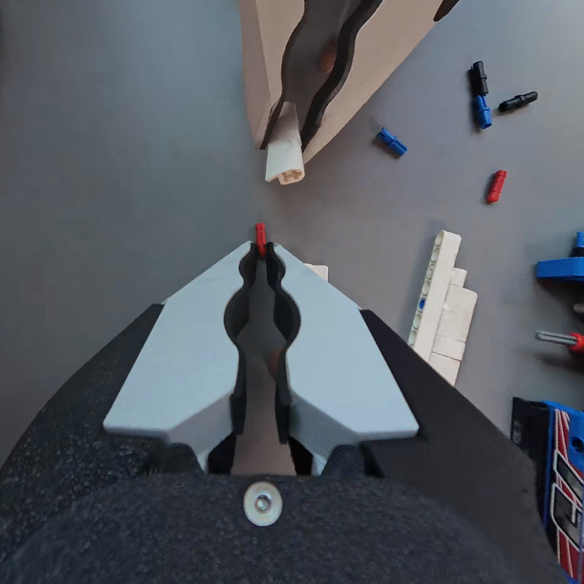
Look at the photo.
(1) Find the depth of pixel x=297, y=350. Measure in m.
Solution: 0.082m.
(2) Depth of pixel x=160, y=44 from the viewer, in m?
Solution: 0.147m.
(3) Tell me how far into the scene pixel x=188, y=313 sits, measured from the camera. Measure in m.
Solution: 0.091m.
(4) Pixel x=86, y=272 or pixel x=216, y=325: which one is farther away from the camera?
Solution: Pixel x=86, y=272.
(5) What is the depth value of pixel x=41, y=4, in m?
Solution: 0.141m.
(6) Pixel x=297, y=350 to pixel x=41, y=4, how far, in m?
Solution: 0.207m.
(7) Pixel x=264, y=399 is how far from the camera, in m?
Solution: 0.154m.
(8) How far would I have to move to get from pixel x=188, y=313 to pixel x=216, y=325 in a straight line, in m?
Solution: 0.010m.
